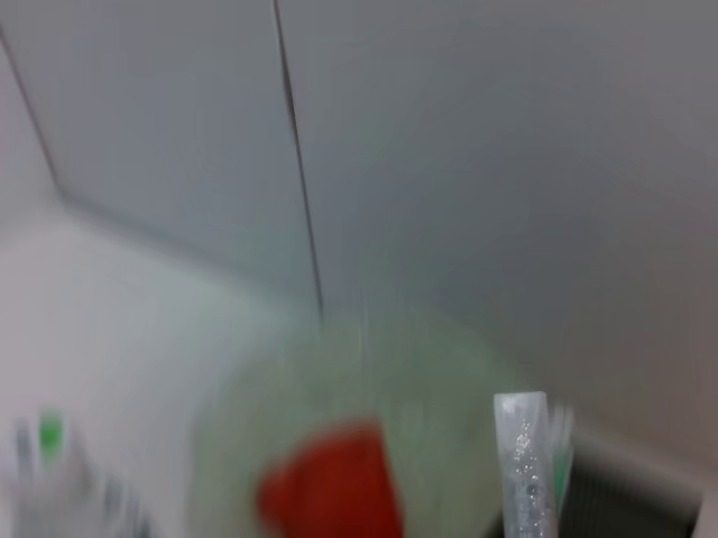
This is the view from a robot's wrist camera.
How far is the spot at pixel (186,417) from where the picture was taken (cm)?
Its depth is about 55.2 cm.
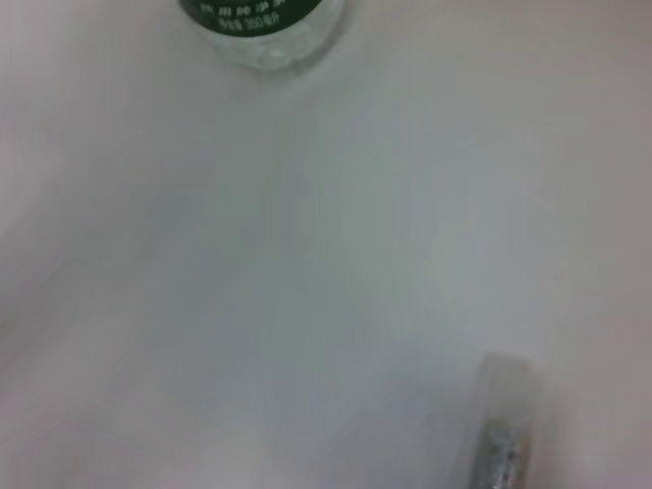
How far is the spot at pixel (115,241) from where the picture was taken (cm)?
Its depth is about 22.6 cm.
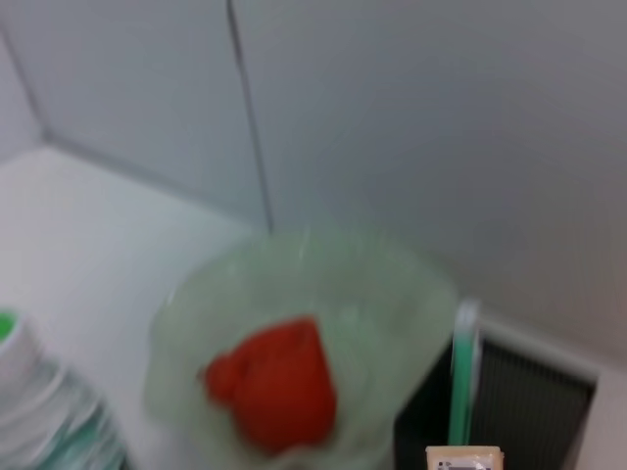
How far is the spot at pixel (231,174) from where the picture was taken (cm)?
Its depth is about 58.9 cm.
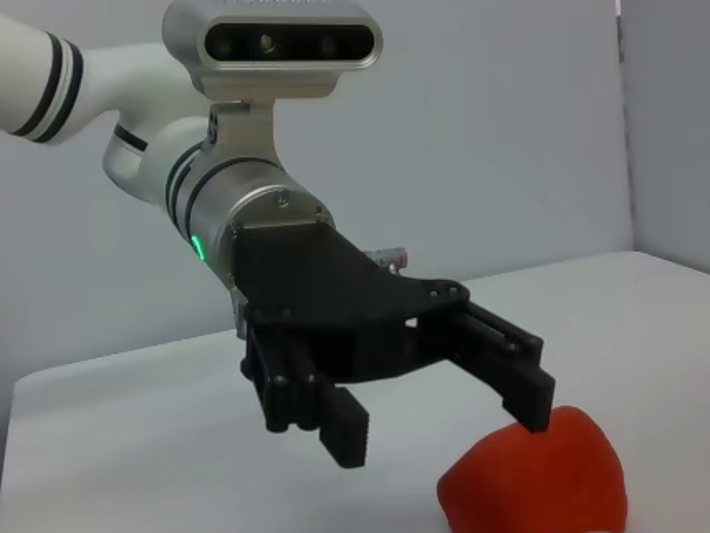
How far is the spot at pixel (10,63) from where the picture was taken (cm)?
Its depth is about 51.1 cm.
